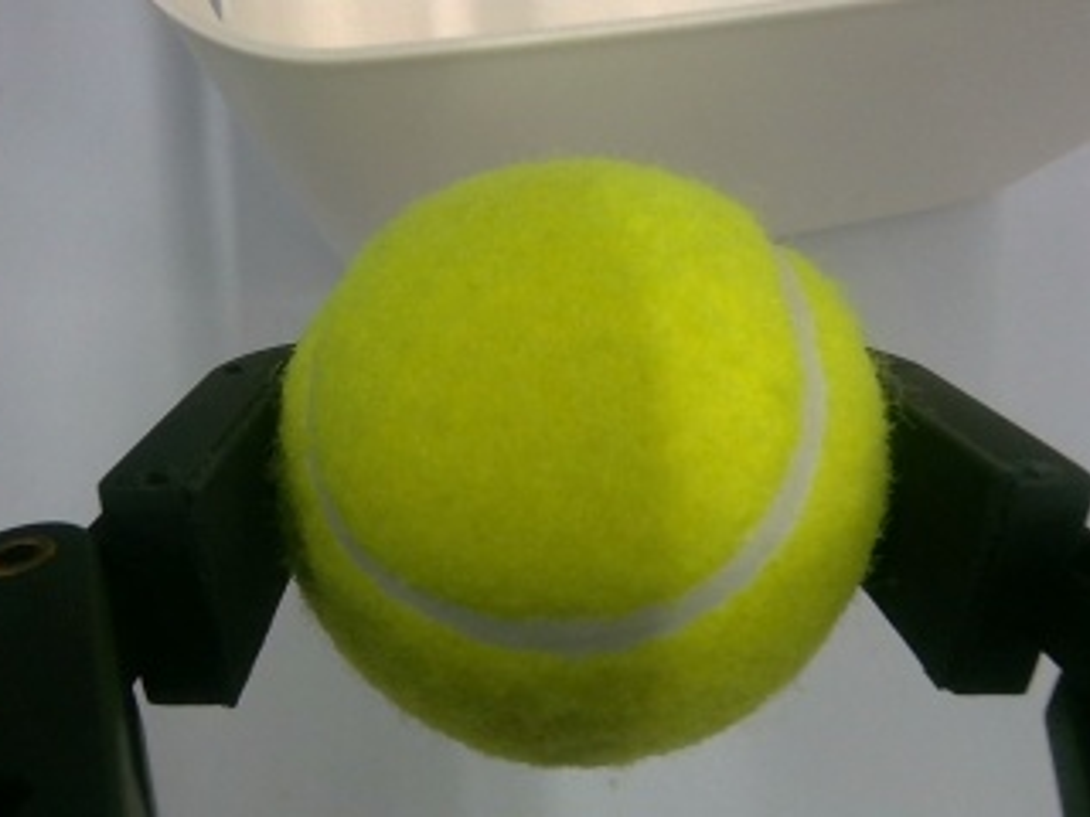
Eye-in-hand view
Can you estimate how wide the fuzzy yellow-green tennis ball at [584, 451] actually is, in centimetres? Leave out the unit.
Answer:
6.4
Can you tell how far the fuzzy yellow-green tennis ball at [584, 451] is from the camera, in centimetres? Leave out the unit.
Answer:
6.8
